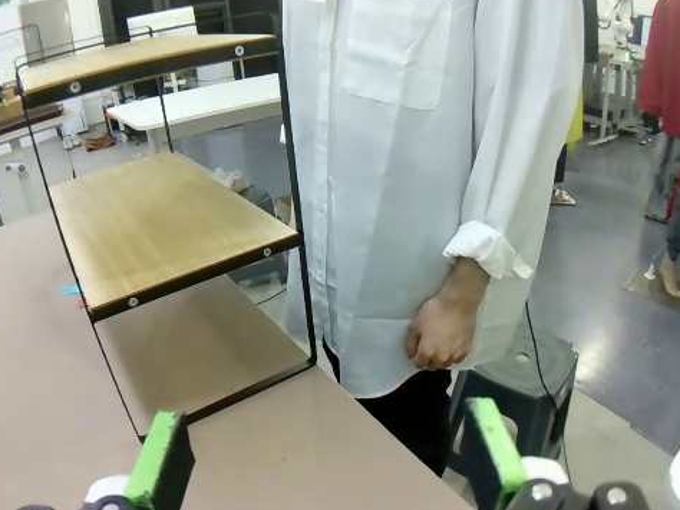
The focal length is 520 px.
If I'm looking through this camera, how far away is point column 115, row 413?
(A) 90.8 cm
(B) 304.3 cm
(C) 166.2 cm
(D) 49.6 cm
D
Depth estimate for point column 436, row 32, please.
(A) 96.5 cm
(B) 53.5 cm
B
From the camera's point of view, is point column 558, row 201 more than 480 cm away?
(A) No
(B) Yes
A
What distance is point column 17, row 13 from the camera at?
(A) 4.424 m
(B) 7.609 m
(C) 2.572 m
A
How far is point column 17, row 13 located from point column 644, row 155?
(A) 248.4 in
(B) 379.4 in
A
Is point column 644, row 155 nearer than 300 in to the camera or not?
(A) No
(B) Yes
B
